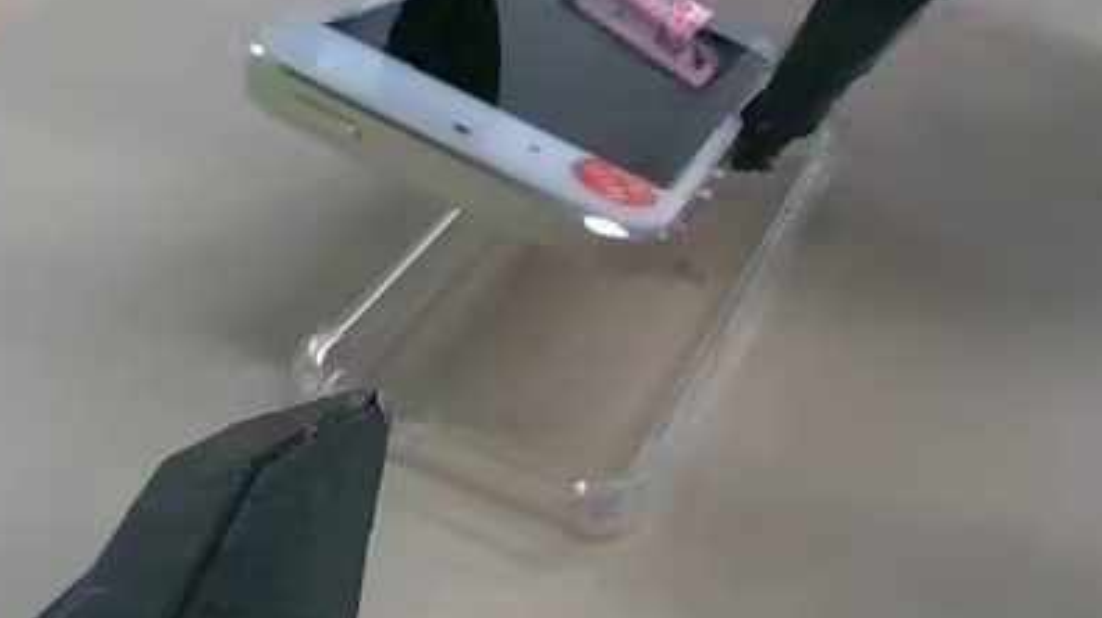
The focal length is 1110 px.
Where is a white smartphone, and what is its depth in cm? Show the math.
Location: (546, 87)
Edges: (371, 2), (712, 173)
Span in pixels = √((712 - 371)² + (173 - 2)²) = 381 px
Physical span ≈ 6.1 cm
Distance = focal length × physical span / span in pixels = 1110 × 6.1 / 381 = 17.8 cm
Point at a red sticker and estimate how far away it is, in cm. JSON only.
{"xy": [602, 176], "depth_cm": 15.9}
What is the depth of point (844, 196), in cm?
22.1
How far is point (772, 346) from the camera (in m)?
0.18
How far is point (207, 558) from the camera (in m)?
0.07
